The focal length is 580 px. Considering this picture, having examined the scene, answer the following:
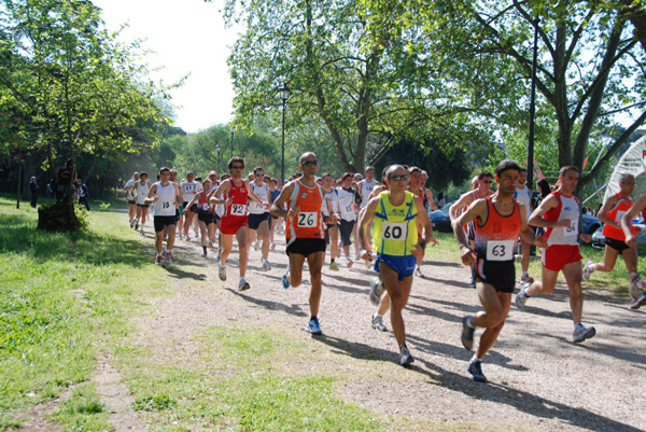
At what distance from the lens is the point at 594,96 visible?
679 inches

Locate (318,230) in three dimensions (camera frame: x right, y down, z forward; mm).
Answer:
(-61, 175, 7309)

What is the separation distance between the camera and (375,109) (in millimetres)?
26469

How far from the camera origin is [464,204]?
1081 centimetres

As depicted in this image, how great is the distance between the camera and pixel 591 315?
9.22 metres

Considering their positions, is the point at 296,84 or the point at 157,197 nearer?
the point at 157,197

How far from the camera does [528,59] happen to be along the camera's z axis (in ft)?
59.2

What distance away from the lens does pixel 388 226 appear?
20.1 ft

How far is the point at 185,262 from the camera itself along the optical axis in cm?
1366

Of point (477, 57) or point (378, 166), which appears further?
point (378, 166)

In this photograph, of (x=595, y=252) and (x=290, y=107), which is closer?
(x=595, y=252)

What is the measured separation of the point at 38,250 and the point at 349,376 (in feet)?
33.7

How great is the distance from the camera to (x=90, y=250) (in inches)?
551

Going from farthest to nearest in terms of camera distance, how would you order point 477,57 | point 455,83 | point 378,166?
point 378,166, point 455,83, point 477,57

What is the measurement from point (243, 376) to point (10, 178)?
200ft

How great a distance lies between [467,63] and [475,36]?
1.13m

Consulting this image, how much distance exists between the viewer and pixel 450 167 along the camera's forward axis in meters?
55.0

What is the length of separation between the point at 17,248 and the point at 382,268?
10171mm

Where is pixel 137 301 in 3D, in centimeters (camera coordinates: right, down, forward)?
(-263, 121, 828)

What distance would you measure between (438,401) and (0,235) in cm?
1391

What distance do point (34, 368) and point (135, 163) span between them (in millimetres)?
66140

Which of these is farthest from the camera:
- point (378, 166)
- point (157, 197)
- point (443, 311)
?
point (378, 166)

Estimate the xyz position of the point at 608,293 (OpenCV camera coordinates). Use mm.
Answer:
(5674, 1539, 11602)
